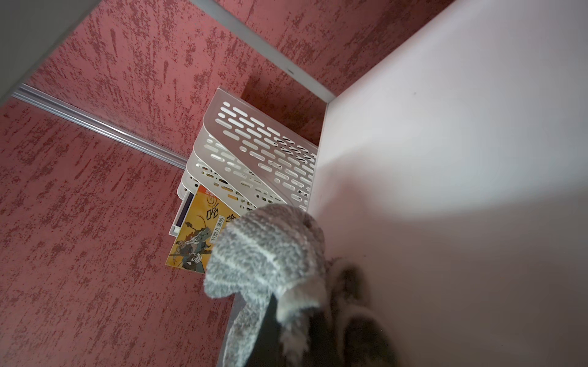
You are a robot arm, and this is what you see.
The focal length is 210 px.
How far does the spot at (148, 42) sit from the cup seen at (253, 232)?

I don't see any cup in this image.

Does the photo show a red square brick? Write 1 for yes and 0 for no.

0

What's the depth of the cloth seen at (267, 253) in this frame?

It's about 0.080 m away.

